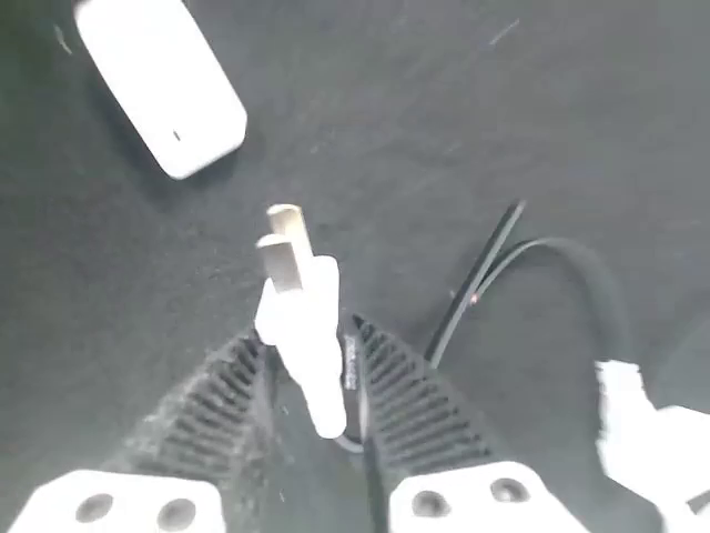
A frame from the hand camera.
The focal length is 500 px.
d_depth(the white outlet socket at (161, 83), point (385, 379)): 0.054 m
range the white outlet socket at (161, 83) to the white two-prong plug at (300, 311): 0.093 m
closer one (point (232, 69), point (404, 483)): point (404, 483)
